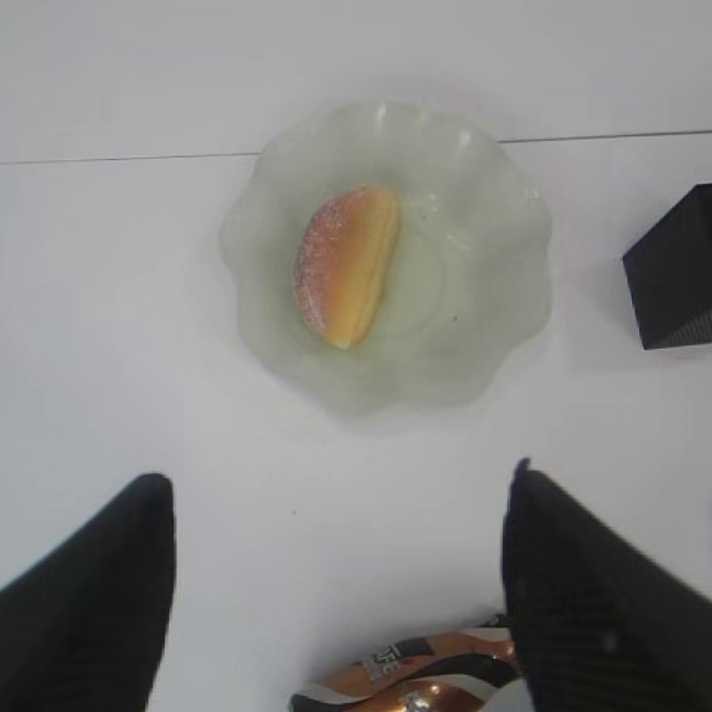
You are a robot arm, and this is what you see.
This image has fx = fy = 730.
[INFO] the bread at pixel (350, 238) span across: 2.4 in.
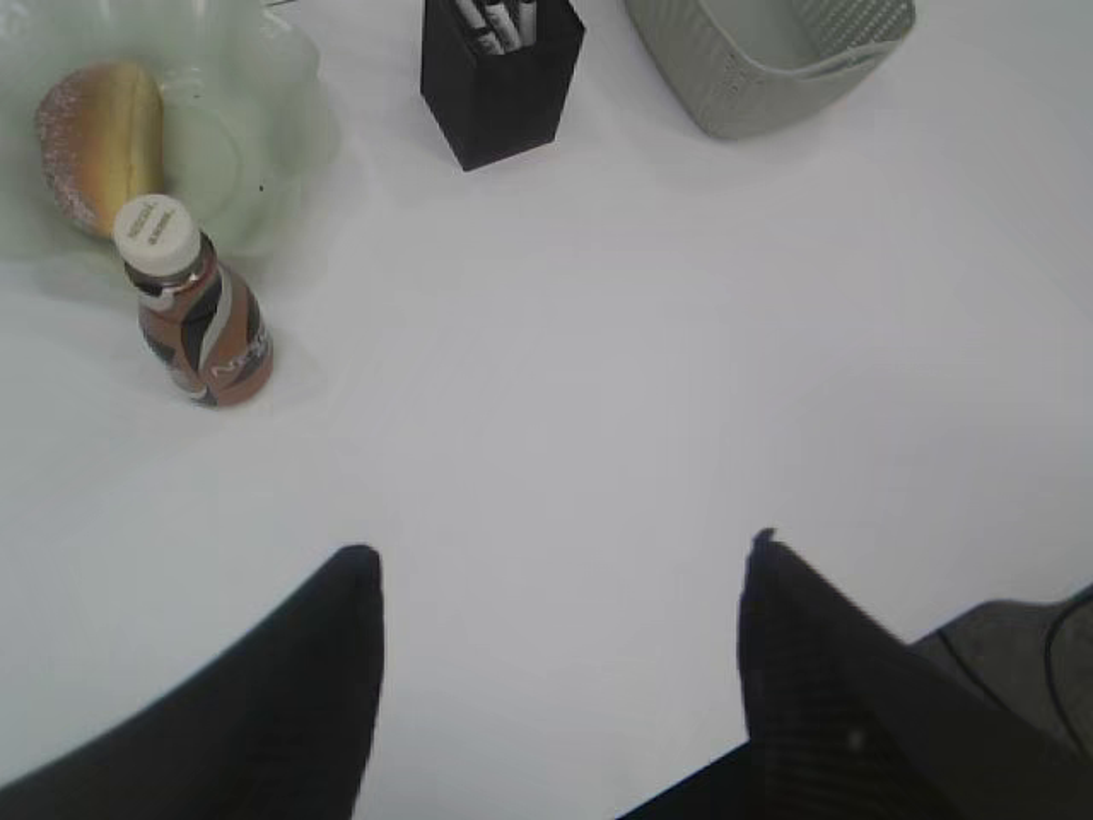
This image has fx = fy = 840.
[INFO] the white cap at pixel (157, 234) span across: 1.2 in.
